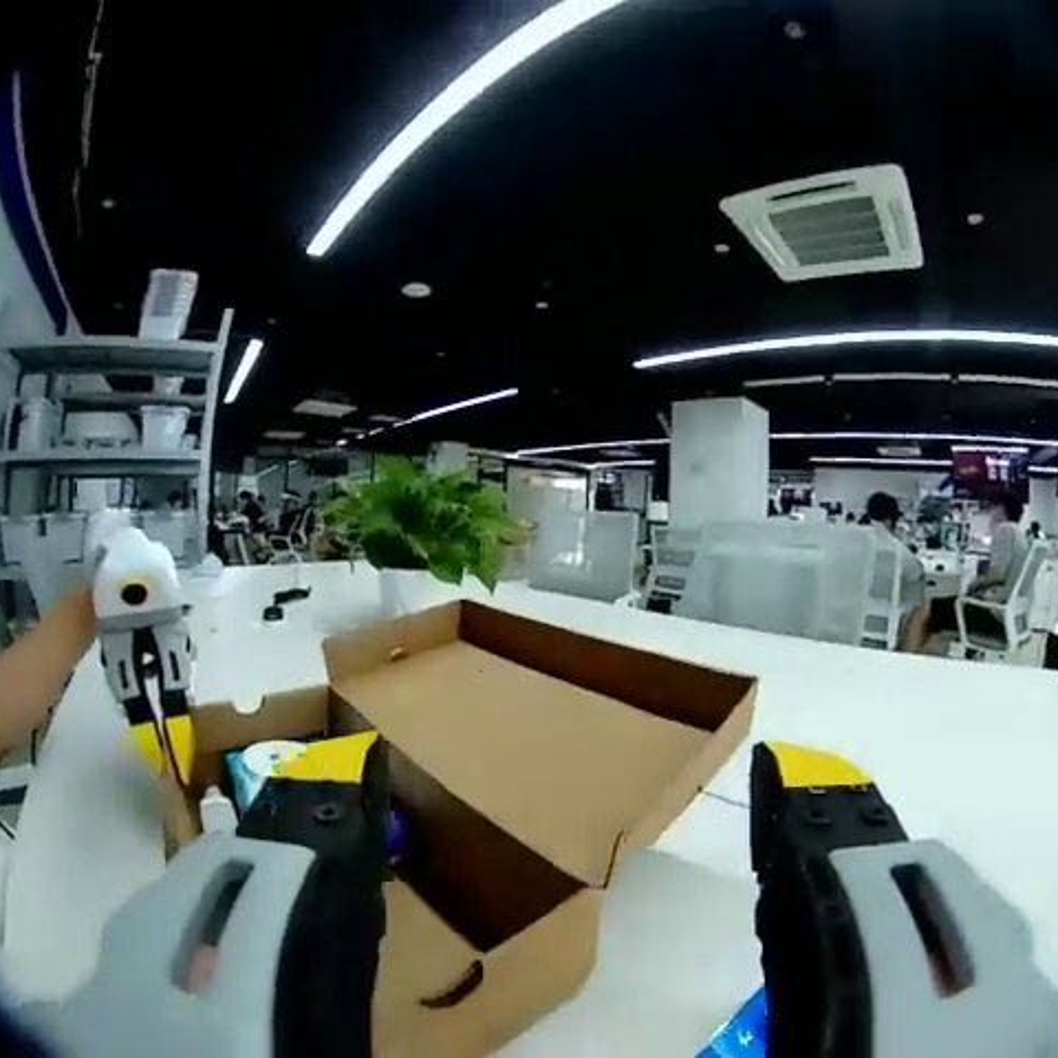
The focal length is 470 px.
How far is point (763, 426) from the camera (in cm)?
497.8
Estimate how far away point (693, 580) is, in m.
1.14
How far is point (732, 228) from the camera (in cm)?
213.4
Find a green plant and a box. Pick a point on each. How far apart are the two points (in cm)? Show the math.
Green plant: pixel (413, 519), depth ≈ 79.3 cm
Box: pixel (549, 748), depth ≈ 26.7 cm
Offset across the image ≈ 29.3 cm
Depth offset = 79.3 - 26.7 = 52.6 cm
Total distance = √(offset across the image² + depth offset²) = √(29.3² + 52.6²) = 60.2 cm
